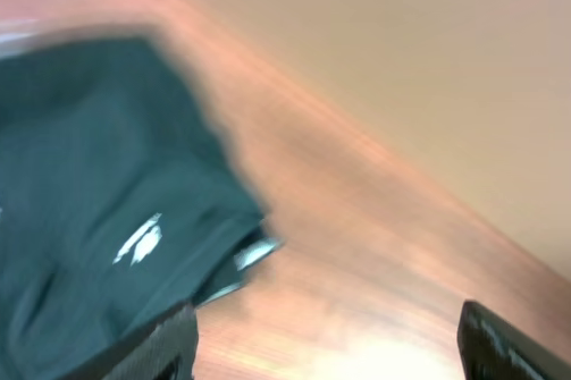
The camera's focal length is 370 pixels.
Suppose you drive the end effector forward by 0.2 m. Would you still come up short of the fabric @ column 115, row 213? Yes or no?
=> no
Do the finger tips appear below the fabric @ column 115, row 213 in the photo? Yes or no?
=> yes
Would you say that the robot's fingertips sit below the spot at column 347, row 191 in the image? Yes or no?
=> yes
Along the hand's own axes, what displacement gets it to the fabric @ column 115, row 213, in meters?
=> 0.154 m left; 0.059 m down; 0.156 m forward
